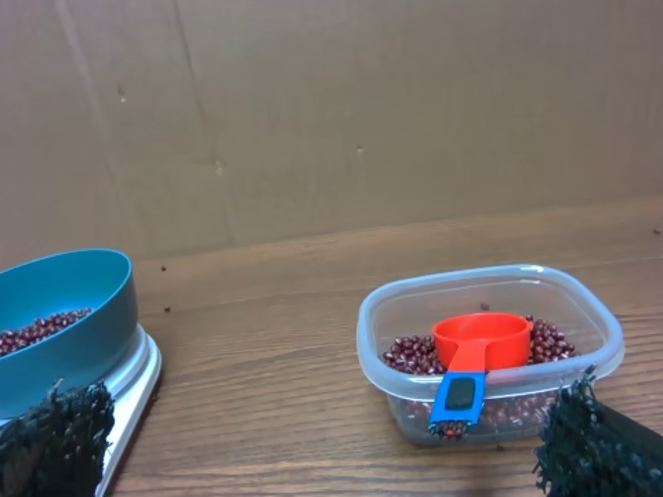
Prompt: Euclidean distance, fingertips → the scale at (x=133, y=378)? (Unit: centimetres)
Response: 31.9cm.

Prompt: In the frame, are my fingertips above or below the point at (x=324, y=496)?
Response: Above.

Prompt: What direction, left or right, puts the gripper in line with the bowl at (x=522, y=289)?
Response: Right.

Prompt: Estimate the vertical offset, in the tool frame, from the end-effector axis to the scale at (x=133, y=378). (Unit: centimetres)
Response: Down: 17.6cm.

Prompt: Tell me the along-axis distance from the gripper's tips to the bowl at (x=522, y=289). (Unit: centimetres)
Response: 22.3cm.

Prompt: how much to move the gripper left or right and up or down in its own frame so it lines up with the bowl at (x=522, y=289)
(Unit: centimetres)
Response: Right: 14.1cm, down: 9.8cm.

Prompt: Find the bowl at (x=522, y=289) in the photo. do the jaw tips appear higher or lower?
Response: Lower.

